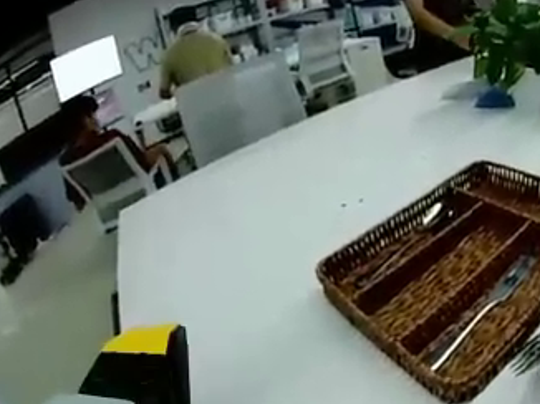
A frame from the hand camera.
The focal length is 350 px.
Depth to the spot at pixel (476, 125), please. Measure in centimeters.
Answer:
74.7cm
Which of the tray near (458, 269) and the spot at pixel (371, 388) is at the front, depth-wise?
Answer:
the spot at pixel (371, 388)
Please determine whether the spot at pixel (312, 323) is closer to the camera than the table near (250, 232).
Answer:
yes
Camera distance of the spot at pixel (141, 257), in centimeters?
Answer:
77.0cm
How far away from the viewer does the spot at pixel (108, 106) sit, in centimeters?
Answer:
287.6cm
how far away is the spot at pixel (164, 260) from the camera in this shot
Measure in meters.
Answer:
0.720m
